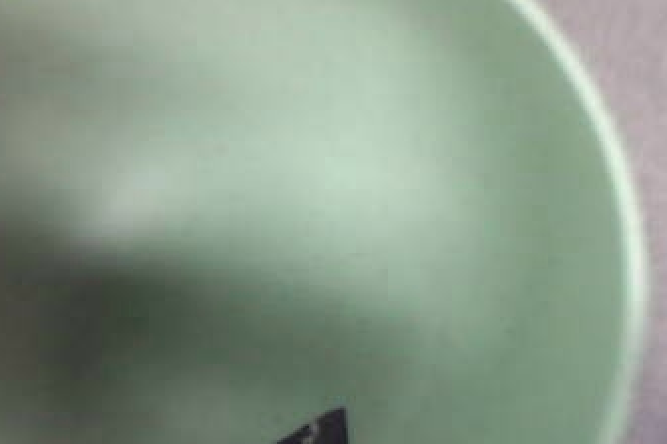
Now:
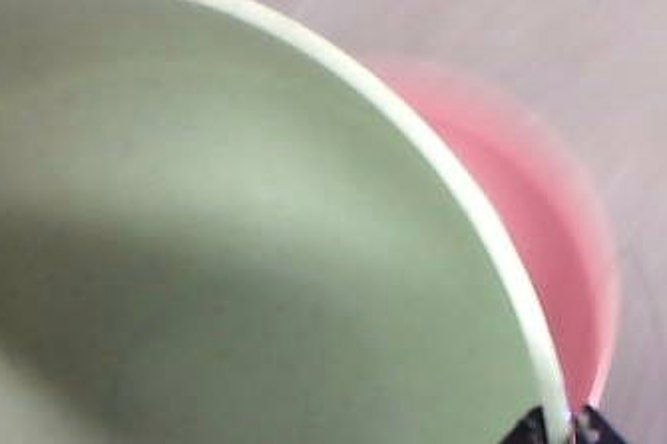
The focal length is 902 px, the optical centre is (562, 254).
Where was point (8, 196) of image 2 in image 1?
out of view
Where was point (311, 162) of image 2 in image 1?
moved
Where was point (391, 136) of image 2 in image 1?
moved
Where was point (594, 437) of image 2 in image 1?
on the gripper
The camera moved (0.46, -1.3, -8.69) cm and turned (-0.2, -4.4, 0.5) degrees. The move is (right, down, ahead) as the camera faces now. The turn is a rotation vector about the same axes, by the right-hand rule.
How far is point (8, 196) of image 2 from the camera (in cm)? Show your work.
Match in image 1: out of view, so can't triangulate
Depth by eye ≈ 14.8 cm
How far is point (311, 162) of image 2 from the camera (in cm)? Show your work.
Match in image 1: it moved, so can't triangulate
Depth by eye ≈ 14.2 cm
